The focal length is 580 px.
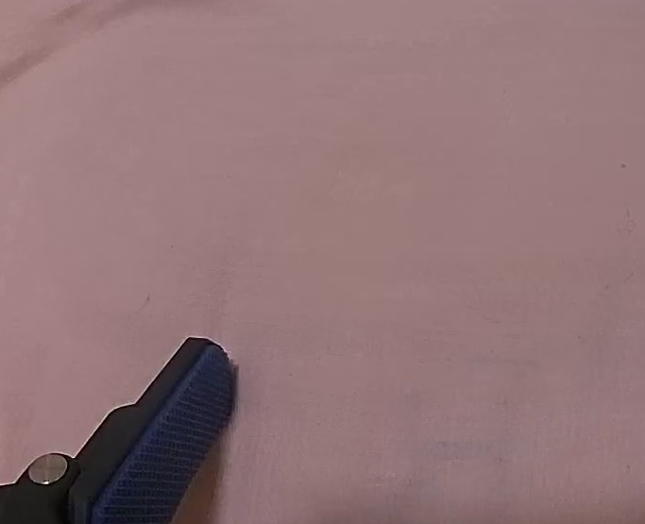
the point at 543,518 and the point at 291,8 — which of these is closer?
the point at 543,518

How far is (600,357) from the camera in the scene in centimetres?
10.3

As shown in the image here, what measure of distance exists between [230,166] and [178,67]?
58 millimetres

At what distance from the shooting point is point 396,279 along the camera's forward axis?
0.409 feet

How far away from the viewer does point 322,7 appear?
0.607ft

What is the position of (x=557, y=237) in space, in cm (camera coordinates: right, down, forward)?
(5.0, -0.5, 11.8)

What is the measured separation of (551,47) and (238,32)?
0.11 metres

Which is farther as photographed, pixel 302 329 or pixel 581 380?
pixel 302 329

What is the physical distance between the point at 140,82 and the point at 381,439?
145mm

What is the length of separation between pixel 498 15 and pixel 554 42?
0.070 ft

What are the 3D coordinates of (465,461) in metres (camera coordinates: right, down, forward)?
(0.025, 0.038, 0.102)

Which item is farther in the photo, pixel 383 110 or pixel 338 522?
pixel 383 110

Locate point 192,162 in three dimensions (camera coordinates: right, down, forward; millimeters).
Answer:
(-38, -27, 161)

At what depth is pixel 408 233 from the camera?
0.425 ft

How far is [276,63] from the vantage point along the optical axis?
0.575 ft

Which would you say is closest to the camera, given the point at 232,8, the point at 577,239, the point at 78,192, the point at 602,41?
the point at 577,239

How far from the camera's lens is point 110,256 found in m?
0.15

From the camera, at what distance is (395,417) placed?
0.11m

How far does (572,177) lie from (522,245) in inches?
0.85

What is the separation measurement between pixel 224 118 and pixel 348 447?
102mm

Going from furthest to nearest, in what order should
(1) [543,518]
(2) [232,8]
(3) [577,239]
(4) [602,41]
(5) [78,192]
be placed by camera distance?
(2) [232,8]
(5) [78,192]
(4) [602,41]
(3) [577,239]
(1) [543,518]

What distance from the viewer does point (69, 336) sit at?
0.471 feet

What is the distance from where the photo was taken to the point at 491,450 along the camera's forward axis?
0.10 m
